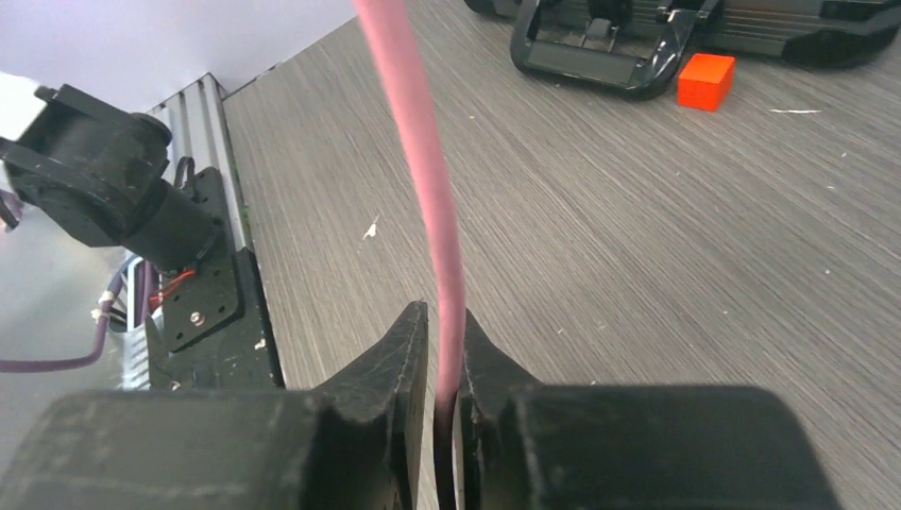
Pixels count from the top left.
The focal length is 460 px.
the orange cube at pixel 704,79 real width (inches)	1.3
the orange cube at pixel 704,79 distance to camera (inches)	11.5
